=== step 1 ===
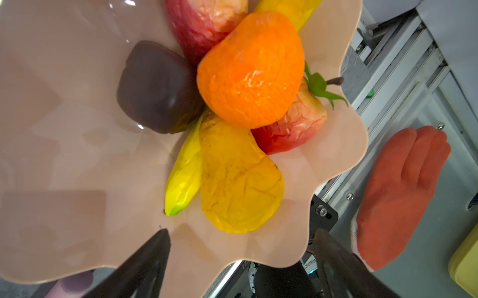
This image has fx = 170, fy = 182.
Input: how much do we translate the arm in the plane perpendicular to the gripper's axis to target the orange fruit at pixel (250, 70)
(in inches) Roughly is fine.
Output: To aim the arm at the orange fruit at pixel (250, 70), jog it 0 inches to the right and 3 inches up.
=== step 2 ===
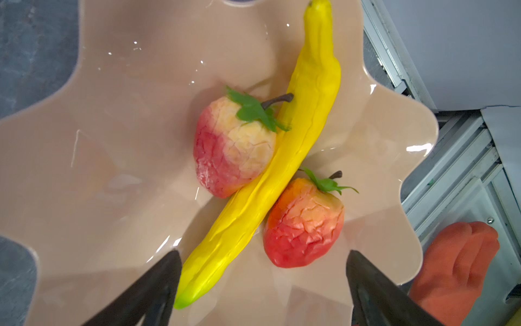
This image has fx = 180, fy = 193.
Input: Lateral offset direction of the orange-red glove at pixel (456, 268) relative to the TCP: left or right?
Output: Relative to the end effector, the orange-red glove at pixel (456, 268) falls on the right.
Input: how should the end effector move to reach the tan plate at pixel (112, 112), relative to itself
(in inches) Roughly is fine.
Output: The hand-frame displacement from the fingertips to the tan plate at pixel (112, 112) is 3 inches to the left, 3 inches up and 1 inch forward.
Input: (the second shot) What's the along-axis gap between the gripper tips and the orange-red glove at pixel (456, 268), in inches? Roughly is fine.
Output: Along the tool axis, the orange-red glove at pixel (456, 268) sits beyond the tool tip by 3 inches.
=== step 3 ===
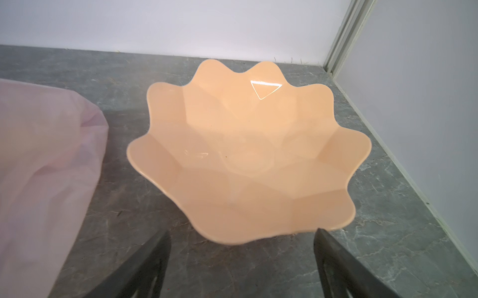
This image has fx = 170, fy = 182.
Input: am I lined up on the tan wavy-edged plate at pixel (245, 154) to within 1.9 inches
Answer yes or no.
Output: Yes
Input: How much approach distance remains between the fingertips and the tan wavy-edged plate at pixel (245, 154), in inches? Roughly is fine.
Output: For the fingertips to be even with the tan wavy-edged plate at pixel (245, 154), the arm must advance 5 inches.
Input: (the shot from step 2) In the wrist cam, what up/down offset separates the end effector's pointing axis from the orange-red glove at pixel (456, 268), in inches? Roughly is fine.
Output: In the end effector frame, the vertical misalignment between the approach axis and the orange-red glove at pixel (456, 268) is 5 inches down.
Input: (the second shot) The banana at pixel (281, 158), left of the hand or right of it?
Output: Aligning the TCP with the banana at pixel (281, 158) requires a shift to the right.
